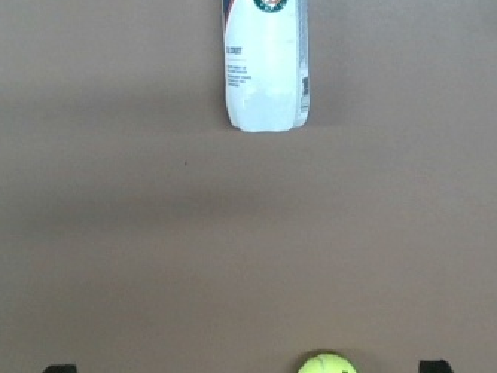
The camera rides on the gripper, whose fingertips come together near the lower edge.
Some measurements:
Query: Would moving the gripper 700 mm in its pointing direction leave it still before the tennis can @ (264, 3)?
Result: no
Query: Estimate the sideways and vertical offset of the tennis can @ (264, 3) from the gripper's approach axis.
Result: 5 mm to the left; 152 mm up
